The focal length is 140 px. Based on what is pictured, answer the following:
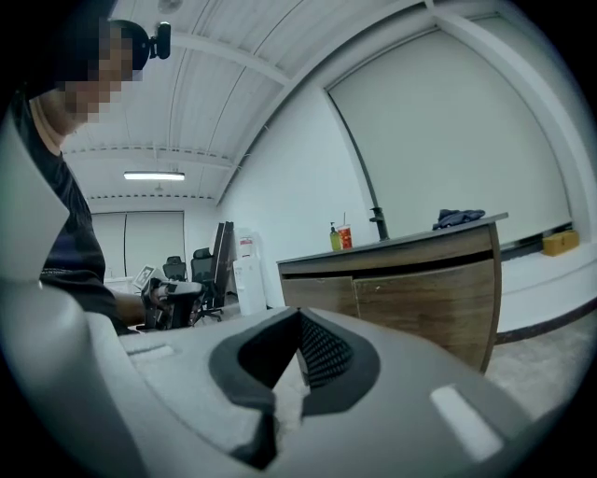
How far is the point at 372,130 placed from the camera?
106.7cm

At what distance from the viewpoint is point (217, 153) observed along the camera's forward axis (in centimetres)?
255.6

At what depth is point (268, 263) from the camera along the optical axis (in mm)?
2021

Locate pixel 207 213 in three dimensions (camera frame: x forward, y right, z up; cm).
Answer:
(407.2, -298.3, 75.8)

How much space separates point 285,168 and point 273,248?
3.577ft

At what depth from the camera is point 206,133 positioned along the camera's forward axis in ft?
6.492

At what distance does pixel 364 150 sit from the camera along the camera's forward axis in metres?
1.151

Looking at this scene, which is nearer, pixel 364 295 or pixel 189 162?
pixel 364 295

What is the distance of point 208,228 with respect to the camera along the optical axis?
3996mm

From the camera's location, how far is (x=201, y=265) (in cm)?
220.9

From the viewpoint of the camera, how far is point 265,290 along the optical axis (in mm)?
2095

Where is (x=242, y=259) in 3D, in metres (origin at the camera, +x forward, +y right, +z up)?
(2.020, -0.862, -0.341)

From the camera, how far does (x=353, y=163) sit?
1.069 meters

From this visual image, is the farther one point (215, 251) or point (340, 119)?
point (215, 251)

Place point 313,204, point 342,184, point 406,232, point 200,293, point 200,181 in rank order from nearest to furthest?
point 200,293
point 406,232
point 342,184
point 313,204
point 200,181

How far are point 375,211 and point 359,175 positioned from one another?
499 mm

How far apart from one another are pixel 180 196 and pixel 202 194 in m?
0.736

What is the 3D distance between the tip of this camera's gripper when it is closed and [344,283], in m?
0.398

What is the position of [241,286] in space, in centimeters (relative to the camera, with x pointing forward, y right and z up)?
(193.9, -86.3, -74.0)

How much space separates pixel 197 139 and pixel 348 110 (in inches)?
104.97

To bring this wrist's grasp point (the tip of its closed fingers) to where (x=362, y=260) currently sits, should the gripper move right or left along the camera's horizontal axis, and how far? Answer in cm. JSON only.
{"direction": "right", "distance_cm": 20.1}

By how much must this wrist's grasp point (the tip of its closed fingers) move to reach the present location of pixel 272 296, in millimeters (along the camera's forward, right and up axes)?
(1840, -377, -826)

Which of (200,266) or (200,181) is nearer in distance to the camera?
(200,266)

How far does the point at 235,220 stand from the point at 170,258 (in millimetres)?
1750

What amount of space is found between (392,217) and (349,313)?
92.4 centimetres

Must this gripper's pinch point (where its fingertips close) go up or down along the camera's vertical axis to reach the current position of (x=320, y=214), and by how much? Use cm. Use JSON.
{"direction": "up", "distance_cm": 27.0}

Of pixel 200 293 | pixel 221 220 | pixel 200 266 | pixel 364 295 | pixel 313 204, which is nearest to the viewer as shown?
pixel 200 293
